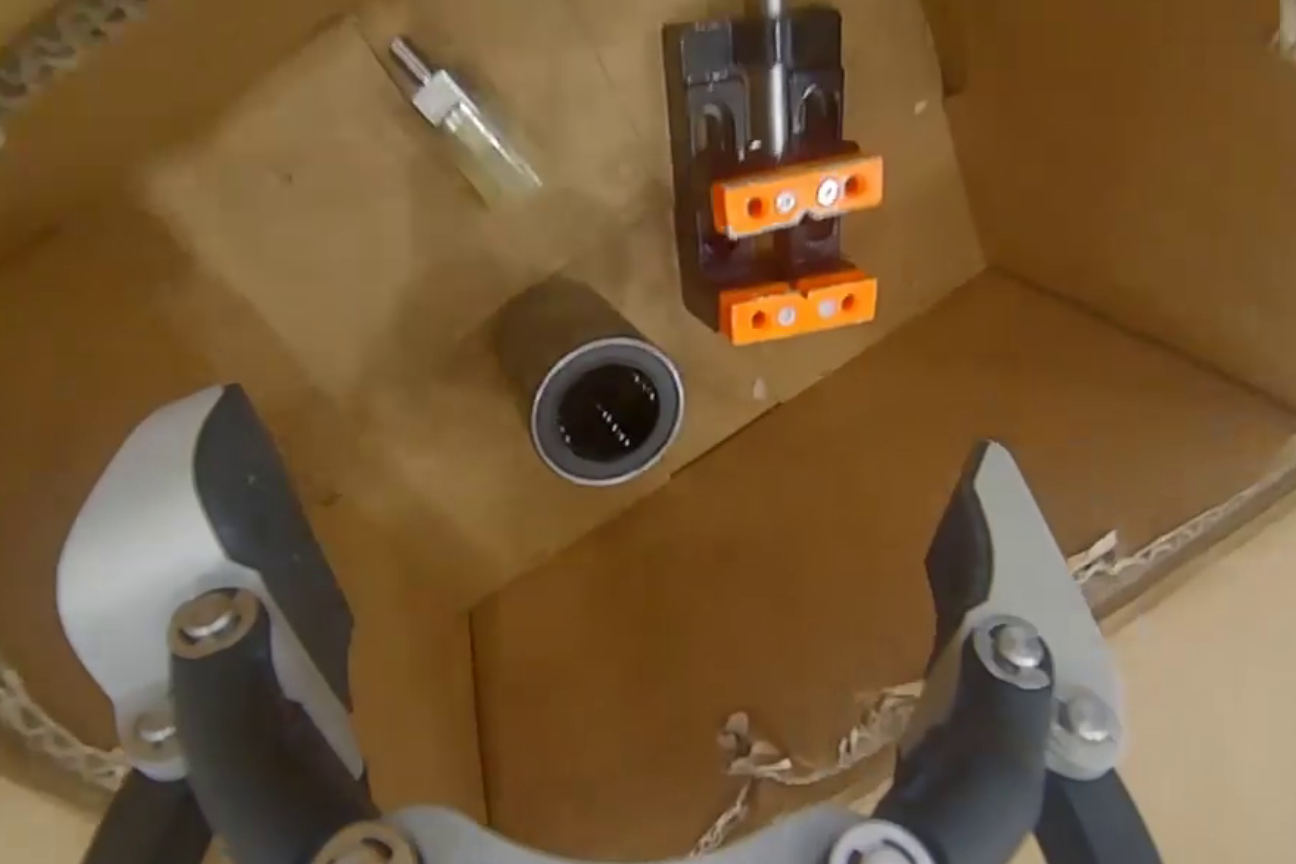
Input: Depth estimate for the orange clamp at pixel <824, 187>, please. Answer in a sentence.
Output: It's 9.1 in away.
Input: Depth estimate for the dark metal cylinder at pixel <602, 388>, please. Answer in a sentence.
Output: It's 9.3 in away.
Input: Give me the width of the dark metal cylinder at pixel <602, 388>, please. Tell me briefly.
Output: Something like 1.7 in.
